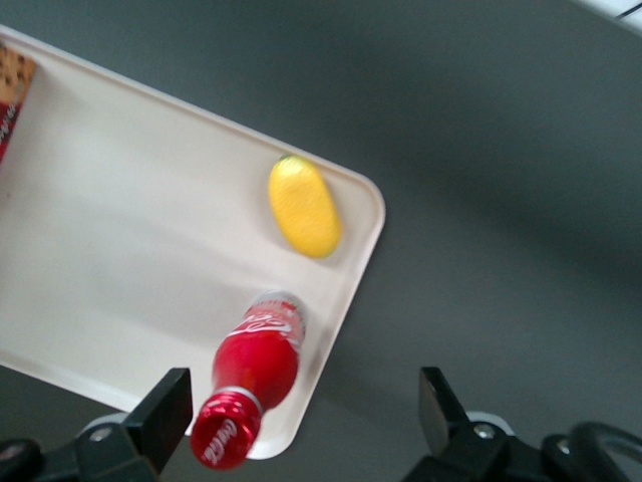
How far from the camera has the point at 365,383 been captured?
13.82 inches

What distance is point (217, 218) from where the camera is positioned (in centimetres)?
33.9

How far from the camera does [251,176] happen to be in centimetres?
33.6

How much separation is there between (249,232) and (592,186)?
307mm

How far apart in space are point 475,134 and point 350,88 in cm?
11.6

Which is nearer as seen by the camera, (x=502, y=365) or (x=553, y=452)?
(x=553, y=452)

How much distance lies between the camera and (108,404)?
0.348 meters

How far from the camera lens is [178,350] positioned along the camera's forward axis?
0.346 meters

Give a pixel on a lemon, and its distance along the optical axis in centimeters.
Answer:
(304,206), 29.2 centimeters

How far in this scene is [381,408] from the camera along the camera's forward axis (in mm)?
352

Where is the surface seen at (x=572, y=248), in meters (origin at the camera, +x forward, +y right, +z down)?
(0.345, 0.222, 0.006)

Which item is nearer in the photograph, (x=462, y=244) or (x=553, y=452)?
(x=553, y=452)

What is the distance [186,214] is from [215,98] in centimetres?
10.3

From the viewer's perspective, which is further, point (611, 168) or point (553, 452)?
point (611, 168)

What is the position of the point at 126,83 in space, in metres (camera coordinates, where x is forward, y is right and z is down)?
(0.329, -0.171, -0.135)

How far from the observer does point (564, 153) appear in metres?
0.339

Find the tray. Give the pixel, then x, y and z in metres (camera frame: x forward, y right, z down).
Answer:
(119,220), at (0.337, -0.181, -0.018)

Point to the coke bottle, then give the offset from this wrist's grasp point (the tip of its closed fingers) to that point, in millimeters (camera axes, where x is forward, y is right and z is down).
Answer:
(253, 372), offset (53, -29, 17)

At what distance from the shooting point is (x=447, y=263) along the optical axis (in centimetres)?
34.4

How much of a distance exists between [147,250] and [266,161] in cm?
13.1
